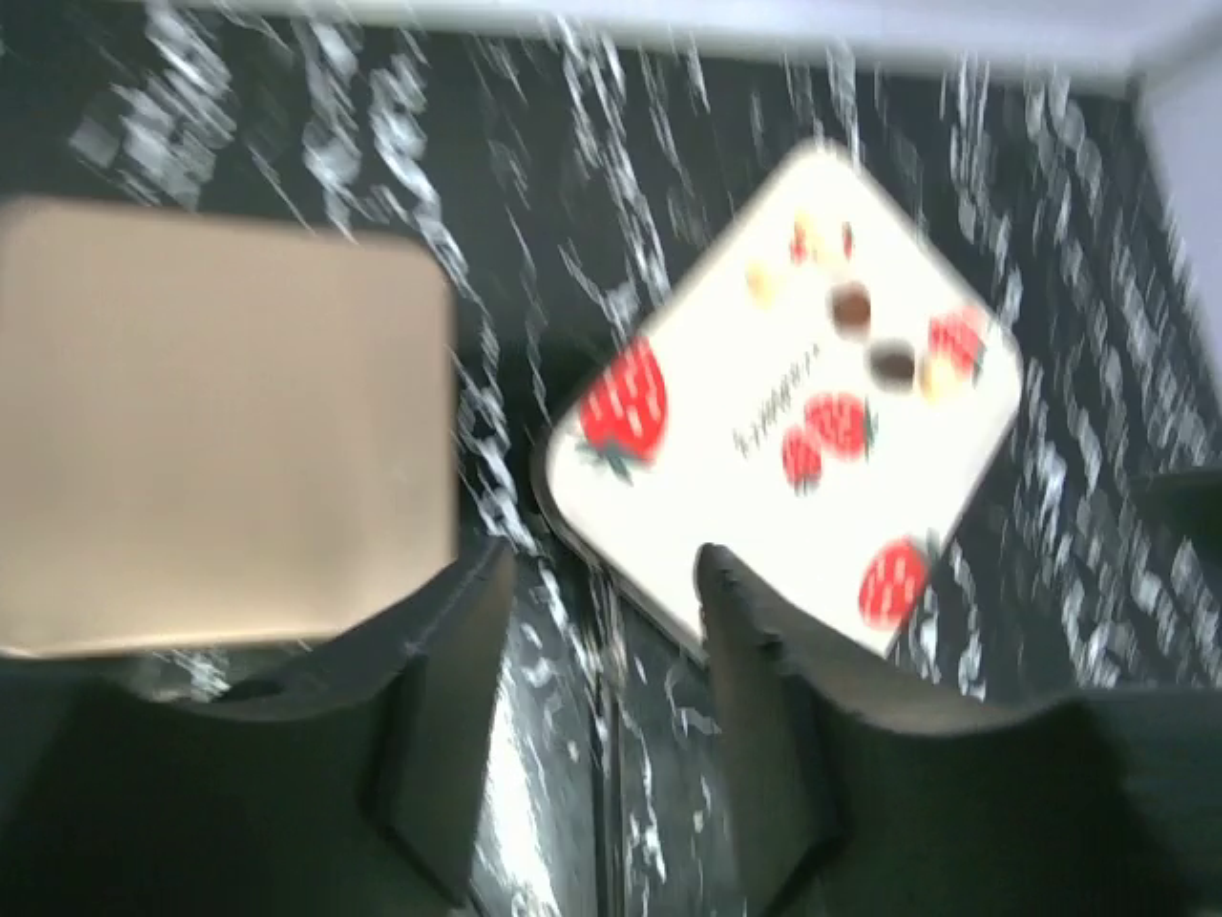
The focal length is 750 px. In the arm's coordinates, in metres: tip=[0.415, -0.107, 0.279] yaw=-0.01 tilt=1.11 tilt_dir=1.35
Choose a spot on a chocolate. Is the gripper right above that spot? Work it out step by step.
Chocolate: at (856, 300)
Going straight down, the gripper lands at: (416, 594)
Offset right in the picture ≈ 0.296 m
Offset up in the picture ≈ 0.214 m
Picture right, in the arm's axes = (cos(yaw), sin(yaw)) = (cos(-0.01), sin(-0.01)) = (1.000, -0.010)
Picture up, in the arm's axes = (-sin(yaw), cos(yaw)) = (0.010, 1.000)
Move = offset right × picture right + offset up × picture up = 0.296 × (1.000, -0.010) + 0.214 × (0.010, 1.000) = (0.298, 0.211) m
Goal = tip + move = (0.415, -0.107) + (0.298, 0.211) = (0.713, 0.104) m
Length of the move = √(0.298² + 0.211²) = 0.365 m
Lined up (within 0.02 m)? 0.365 ≥ 0.02, so no
